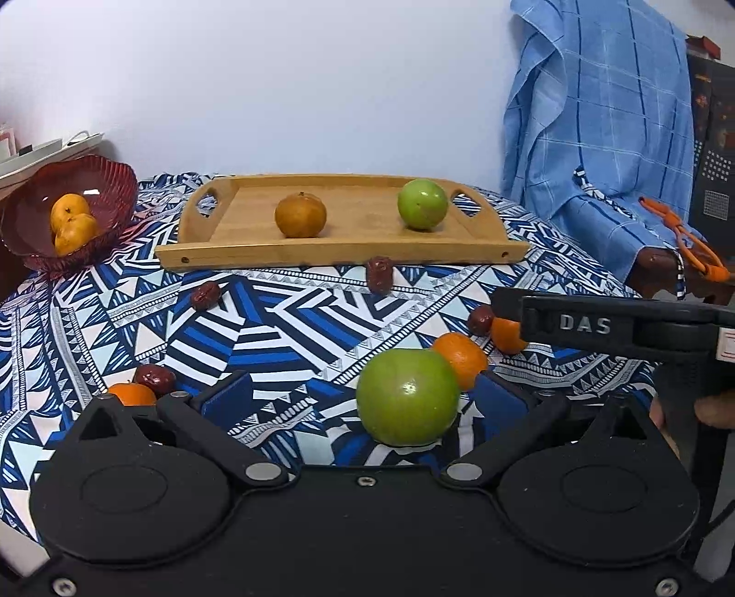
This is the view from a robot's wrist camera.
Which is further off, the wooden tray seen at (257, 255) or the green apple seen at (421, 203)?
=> green apple
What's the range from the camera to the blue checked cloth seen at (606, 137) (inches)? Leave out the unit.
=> 24.0
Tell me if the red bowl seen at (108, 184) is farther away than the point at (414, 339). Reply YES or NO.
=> YES
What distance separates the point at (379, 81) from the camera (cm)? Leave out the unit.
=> 62.8
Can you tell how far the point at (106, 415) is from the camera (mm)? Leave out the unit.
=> 72
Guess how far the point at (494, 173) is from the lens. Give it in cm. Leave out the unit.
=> 78.9
